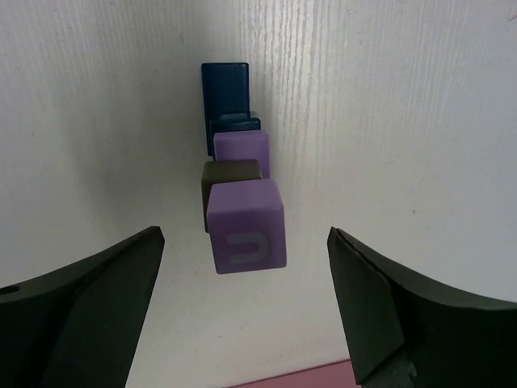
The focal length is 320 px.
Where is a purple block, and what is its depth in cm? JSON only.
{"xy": [245, 212], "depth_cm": 12.2}
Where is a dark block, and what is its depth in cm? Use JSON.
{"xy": [224, 171], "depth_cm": 15.7}
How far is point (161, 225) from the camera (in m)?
0.252
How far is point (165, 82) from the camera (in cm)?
20.9
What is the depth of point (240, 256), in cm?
12.8
